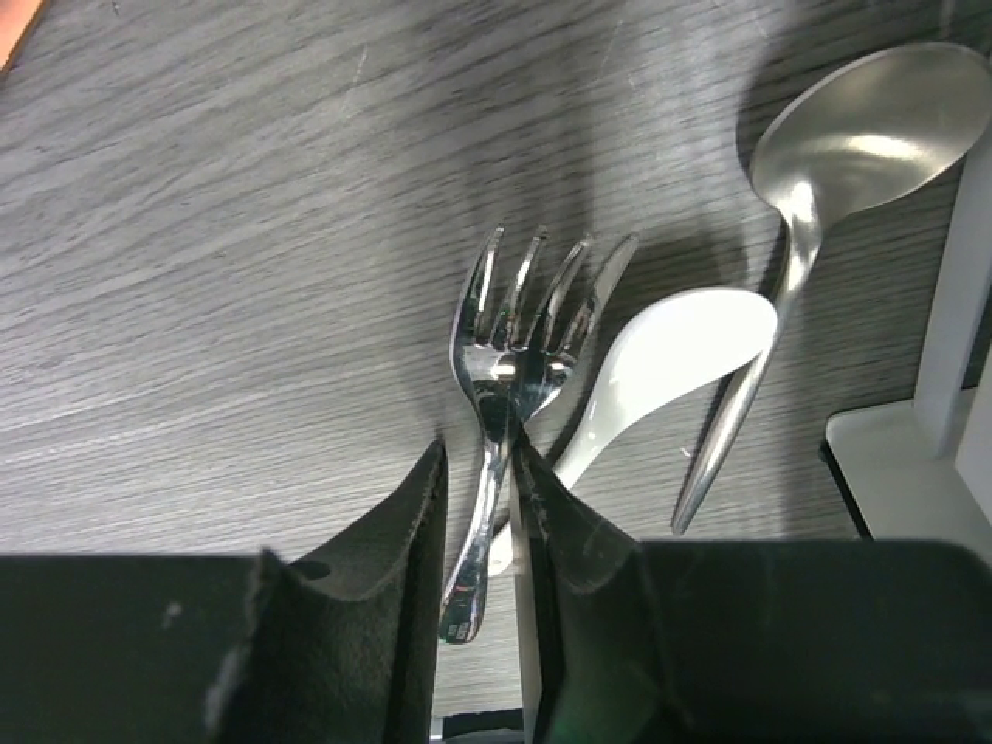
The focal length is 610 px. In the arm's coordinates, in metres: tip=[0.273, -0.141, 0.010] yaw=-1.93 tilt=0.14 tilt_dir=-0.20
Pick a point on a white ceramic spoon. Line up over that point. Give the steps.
White ceramic spoon: at (693, 337)
Where the gripper would land: (483, 449)
Gap right in the image ≈ 0.038 m
Gap up in the image ≈ 0.046 m
Image right, in the arm's axes = (cos(yaw), sin(yaw)) = (cos(-1.93), sin(-1.93)) = (-0.352, -0.936)
Image up, in the arm's axes = (-sin(yaw), cos(yaw)) = (0.936, -0.352)
Move = gap right · image right + gap up · image up = 0.038 · (-0.352, -0.936) + 0.046 · (0.936, -0.352) = (0.030, -0.052) m
Target = tip + move = (0.273, -0.141) + (0.030, -0.052) = (0.303, -0.193) m
Length of the move = √(0.030² + (-0.052)²) = 0.060 m
Lined up already (within 0.02 m)? 0.060 ≥ 0.02, so no
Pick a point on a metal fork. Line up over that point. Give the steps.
Metal fork: at (512, 372)
Where the gripper would land: (483, 449)
Gap right in the image ≈ 0.007 m
Gap up in the image ≈ 0.029 m
Image right, in the arm's axes = (cos(yaw), sin(yaw)) = (cos(-1.93), sin(-1.93)) = (-0.352, -0.936)
Image up, in the arm's axes = (-sin(yaw), cos(yaw)) = (0.936, -0.352)
Move = gap right · image right + gap up · image up = 0.007 · (-0.352, -0.936) + 0.029 · (0.936, -0.352) = (0.025, -0.017) m
Target = tip + move = (0.273, -0.141) + (0.025, -0.017) = (0.298, -0.158) m
Length of the move = √(0.025² + (-0.017)²) = 0.030 m
Lined up already (within 0.02 m)? 0.030 ≥ 0.02, so no
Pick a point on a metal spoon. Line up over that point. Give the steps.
Metal spoon: at (884, 124)
Where the gripper would land: (483, 449)
Gap right in the image ≈ 0.056 m
Gap up in the image ≈ 0.084 m
Image right, in the arm's axes = (cos(yaw), sin(yaw)) = (cos(-1.93), sin(-1.93)) = (-0.352, -0.936)
Image up, in the arm's axes = (-sin(yaw), cos(yaw)) = (0.936, -0.352)
Move = gap right · image right + gap up · image up = 0.056 · (-0.352, -0.936) + 0.084 · (0.936, -0.352) = (0.059, -0.082) m
Target = tip + move = (0.273, -0.141) + (0.059, -0.082) = (0.332, -0.223) m
Length of the move = √(0.059² + (-0.082)²) = 0.101 m
Lined up already (within 0.02 m)? 0.101 ≥ 0.02, so no
